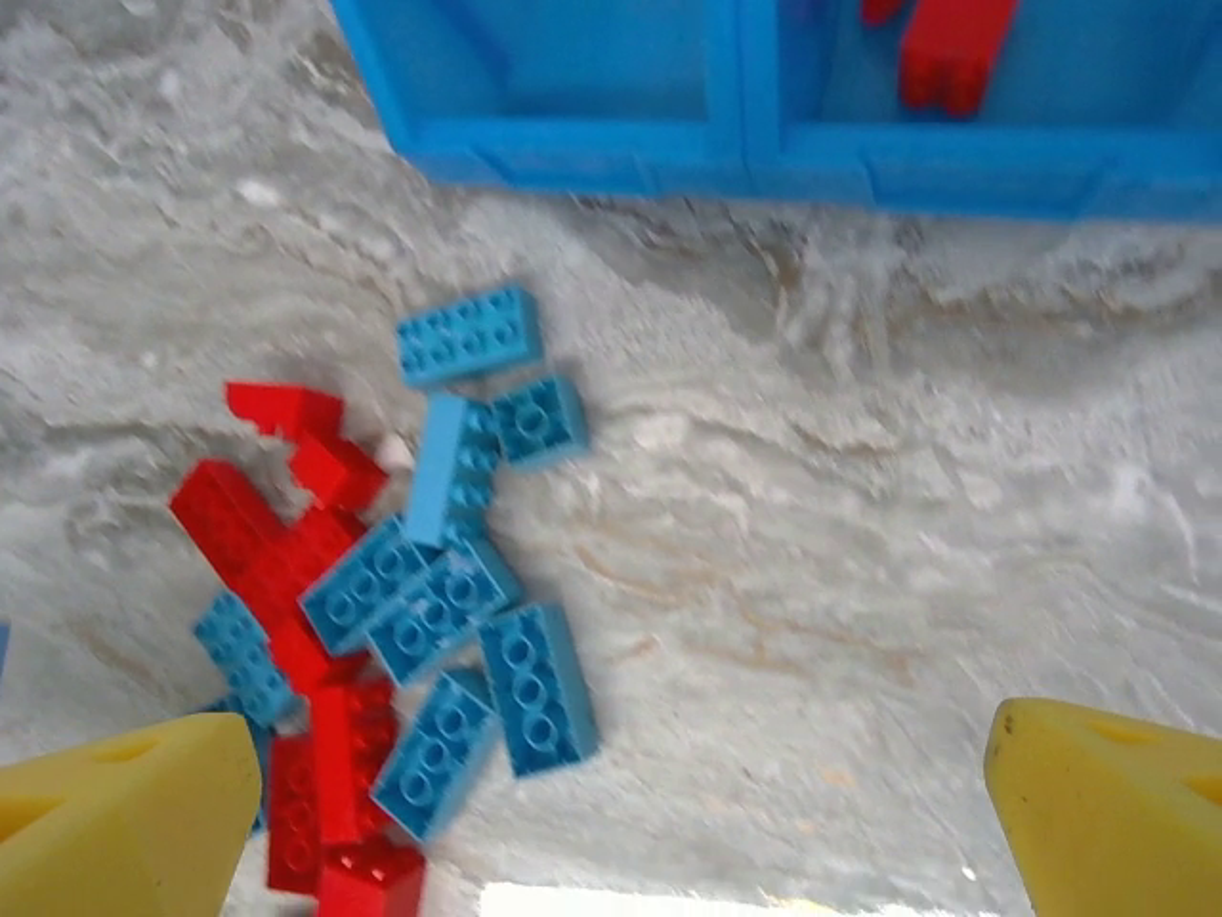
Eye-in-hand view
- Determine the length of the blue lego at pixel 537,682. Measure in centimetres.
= 6.3
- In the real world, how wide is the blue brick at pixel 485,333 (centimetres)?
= 3.4
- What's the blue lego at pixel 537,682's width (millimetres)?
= 36
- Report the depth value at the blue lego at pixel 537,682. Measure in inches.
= 11.8
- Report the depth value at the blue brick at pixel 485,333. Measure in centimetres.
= 32.9
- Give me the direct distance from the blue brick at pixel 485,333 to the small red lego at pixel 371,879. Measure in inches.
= 9.2
